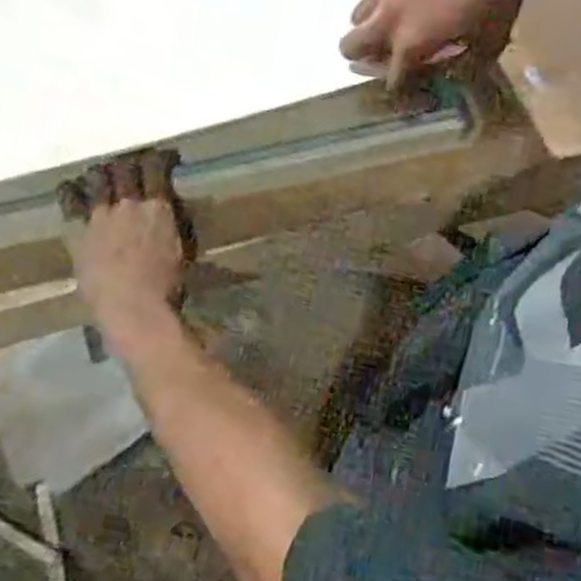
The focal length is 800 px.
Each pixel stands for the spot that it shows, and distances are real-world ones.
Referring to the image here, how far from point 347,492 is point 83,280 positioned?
31.0cm

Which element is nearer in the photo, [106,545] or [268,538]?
[268,538]

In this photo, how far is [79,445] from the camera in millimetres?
1430

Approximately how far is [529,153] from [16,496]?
107.2 cm

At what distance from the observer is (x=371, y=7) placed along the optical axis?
1.713 feet

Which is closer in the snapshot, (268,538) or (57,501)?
(268,538)

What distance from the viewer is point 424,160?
0.662m

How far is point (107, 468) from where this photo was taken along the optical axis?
4.720ft

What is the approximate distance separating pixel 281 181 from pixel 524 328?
292 mm

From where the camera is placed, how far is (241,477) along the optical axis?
39.9cm

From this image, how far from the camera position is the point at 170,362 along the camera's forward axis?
0.494 metres

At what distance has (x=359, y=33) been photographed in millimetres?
527

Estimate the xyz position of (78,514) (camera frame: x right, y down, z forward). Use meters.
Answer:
(-0.362, 0.378, 1.398)

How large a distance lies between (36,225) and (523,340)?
38.7 cm

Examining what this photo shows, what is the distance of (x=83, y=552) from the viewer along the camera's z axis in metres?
1.378

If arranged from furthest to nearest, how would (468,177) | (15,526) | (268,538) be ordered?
(15,526) > (468,177) > (268,538)

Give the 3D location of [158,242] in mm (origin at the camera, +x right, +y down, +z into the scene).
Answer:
(-92, -34, 552)

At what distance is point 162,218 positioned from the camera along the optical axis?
1.870 ft

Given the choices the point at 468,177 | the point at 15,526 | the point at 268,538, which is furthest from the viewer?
the point at 15,526

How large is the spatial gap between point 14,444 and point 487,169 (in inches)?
40.76

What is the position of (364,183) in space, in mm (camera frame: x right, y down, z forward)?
(61, -89, 659)

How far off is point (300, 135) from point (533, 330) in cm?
30.1
